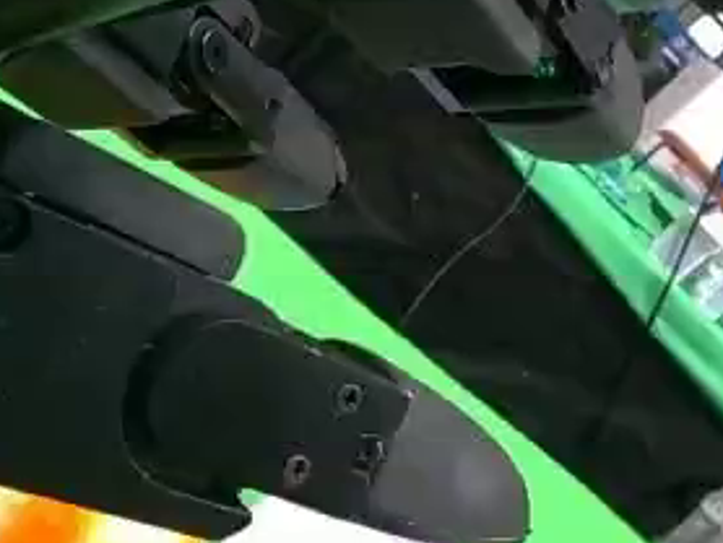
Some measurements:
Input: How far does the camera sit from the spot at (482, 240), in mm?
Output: The camera is separated from the spot at (482, 240) by 946 mm.
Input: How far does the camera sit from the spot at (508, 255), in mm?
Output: The camera is separated from the spot at (508, 255) by 950 mm.
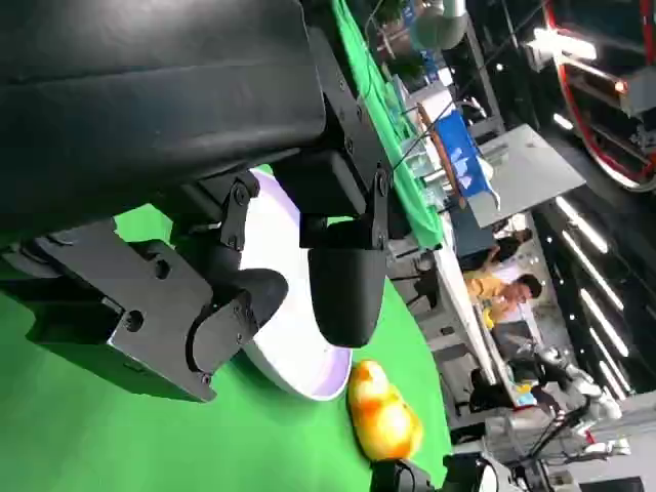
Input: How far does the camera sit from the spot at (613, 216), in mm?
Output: The camera is separated from the spot at (613, 216) by 4862 mm.
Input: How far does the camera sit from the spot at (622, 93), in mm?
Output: The camera is separated from the spot at (622, 93) by 4001 mm.
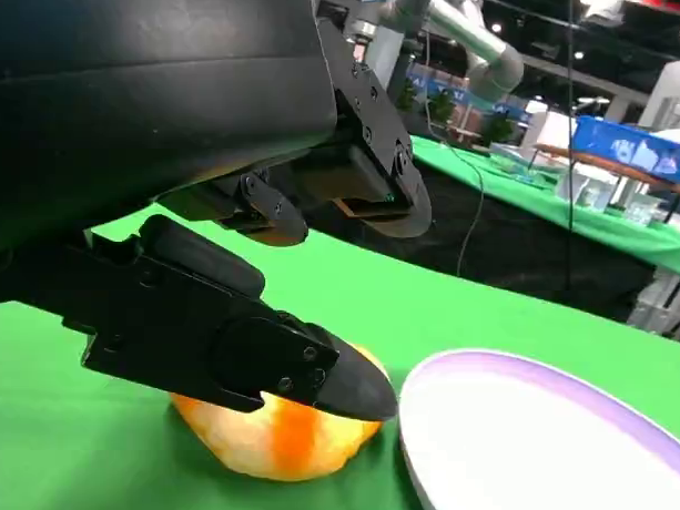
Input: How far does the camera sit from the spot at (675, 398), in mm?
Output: The camera is separated from the spot at (675, 398) by 363 mm.
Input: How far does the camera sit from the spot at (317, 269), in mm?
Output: The camera is separated from the spot at (317, 269) by 407 mm.
